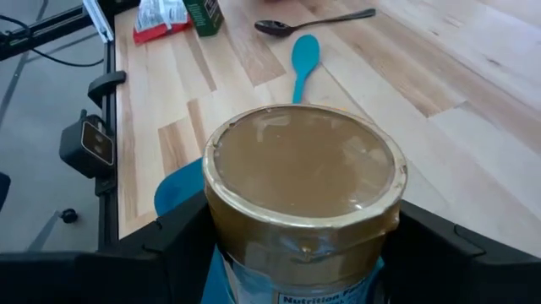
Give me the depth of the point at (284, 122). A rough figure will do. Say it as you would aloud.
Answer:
one hundred two millimetres
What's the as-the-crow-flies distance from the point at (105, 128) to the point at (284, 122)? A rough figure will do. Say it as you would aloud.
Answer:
three hundred forty-eight millimetres
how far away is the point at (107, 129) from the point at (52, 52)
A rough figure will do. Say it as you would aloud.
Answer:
three thousand fifty-five millimetres
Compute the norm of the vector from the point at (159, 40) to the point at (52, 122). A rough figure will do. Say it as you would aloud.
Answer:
one thousand nine hundred seventy millimetres
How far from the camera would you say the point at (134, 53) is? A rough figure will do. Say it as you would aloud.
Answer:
four hundred sixty-five millimetres
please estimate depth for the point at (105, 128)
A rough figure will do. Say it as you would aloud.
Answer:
three hundred sixty-five millimetres
